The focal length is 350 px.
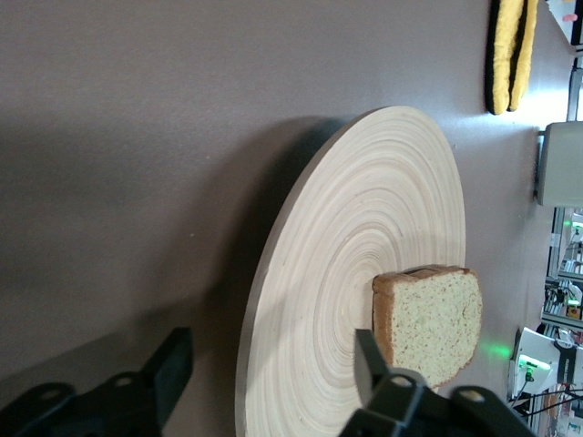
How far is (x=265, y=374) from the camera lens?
0.598 ft

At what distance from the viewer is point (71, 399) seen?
0.111 meters

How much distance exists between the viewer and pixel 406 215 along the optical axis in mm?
312

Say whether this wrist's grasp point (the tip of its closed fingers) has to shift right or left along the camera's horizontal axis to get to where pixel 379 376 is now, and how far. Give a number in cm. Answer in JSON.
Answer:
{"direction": "right", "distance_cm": 3.9}

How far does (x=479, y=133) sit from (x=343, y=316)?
42.5 cm

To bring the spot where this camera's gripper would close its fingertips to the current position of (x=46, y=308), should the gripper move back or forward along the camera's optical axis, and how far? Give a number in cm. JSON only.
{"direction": "back", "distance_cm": 3.3}

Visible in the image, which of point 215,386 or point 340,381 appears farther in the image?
point 340,381

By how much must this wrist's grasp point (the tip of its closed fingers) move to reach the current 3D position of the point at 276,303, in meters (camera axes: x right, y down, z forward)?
(0.001, -0.021, 0.015)

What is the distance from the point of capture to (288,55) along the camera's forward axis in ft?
0.702

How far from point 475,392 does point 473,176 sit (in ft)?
1.653

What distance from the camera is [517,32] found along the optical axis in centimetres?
58.3

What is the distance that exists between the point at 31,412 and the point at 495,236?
2.517 ft

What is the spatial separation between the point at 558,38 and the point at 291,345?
1.401 metres

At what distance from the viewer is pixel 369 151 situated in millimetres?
233

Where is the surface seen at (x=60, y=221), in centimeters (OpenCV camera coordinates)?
(-8.8, 0.0, 13.2)

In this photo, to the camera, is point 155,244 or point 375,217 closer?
point 155,244

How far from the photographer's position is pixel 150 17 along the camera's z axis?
0.149 meters

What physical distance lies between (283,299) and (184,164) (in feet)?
0.281

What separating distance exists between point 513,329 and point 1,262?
3.949ft

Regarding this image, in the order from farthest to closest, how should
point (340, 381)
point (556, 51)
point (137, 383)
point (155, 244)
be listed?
point (556, 51) → point (340, 381) → point (155, 244) → point (137, 383)

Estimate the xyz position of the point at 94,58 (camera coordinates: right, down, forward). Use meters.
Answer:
(-0.077, -0.063, 0.135)

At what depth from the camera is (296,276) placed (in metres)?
0.200

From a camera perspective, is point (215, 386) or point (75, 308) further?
point (215, 386)

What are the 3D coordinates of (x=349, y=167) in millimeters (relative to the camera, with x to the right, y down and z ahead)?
(34, -34, 219)

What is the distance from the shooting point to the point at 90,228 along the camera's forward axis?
0.140 m

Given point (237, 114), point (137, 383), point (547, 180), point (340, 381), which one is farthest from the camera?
point (547, 180)

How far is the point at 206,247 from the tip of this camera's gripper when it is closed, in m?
0.064
